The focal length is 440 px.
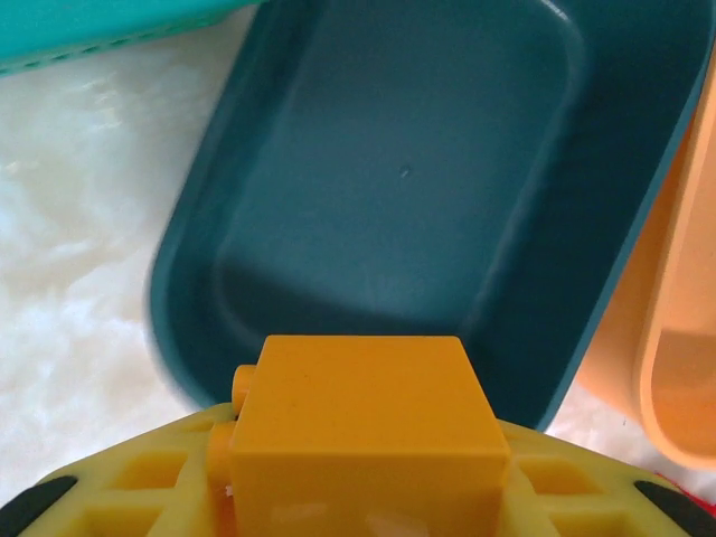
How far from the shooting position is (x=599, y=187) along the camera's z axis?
197 mm

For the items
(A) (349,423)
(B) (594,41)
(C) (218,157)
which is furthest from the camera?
(B) (594,41)

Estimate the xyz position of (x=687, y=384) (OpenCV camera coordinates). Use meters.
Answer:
(0.212, 0.070, 0.273)

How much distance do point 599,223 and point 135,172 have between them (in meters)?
0.20

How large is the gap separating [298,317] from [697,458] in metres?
0.19

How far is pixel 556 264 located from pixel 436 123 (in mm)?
89

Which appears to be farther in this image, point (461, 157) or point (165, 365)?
point (461, 157)

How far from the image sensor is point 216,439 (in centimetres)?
6.8

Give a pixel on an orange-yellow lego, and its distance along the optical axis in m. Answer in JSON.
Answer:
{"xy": [369, 414], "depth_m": 0.063}

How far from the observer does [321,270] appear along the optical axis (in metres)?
0.21

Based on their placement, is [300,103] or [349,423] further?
[300,103]

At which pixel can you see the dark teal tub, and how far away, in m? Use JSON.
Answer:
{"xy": [414, 190], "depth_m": 0.218}

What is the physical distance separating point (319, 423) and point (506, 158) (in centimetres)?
20.2

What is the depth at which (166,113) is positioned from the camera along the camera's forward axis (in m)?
0.19

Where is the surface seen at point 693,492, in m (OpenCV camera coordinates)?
(0.231, 0.149, 0.294)

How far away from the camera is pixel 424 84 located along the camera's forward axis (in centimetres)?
21.3

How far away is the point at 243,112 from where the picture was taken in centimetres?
14.7

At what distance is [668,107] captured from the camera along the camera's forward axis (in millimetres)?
180

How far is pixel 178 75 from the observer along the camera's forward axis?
0.19m
